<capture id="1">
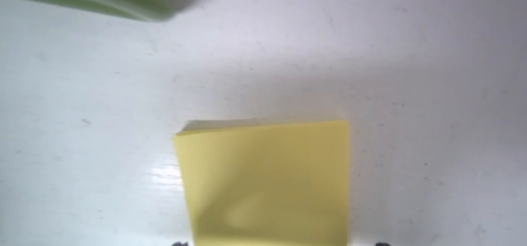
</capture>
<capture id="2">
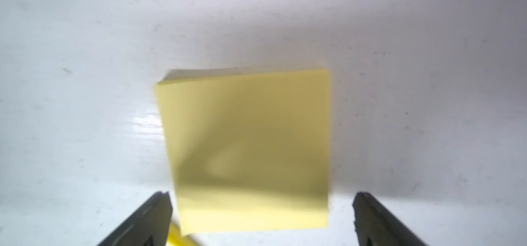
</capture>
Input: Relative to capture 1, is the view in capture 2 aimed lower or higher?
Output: Lower.
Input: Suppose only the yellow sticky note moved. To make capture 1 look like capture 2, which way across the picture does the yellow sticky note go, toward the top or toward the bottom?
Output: Toward the top.
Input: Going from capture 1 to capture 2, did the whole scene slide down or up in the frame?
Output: Up.
